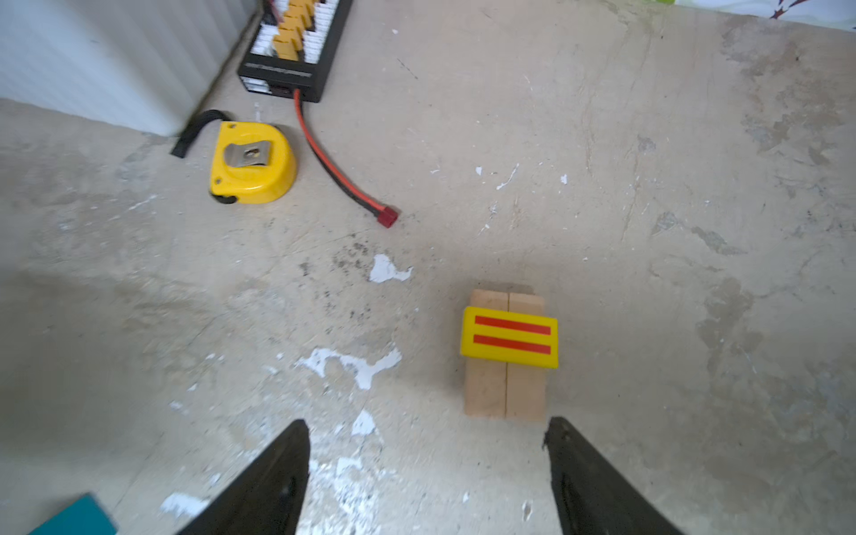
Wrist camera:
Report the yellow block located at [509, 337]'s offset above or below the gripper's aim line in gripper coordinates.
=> Move 32 millimeters down.
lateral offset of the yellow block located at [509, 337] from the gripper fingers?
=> 52 millimeters right or so.
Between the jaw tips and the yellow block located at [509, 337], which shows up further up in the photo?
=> The yellow block located at [509, 337] is further up in the photo.
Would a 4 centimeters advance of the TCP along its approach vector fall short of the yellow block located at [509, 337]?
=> Yes.
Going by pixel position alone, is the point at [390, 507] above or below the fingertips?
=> In the photo, the point at [390, 507] is below the fingertips.
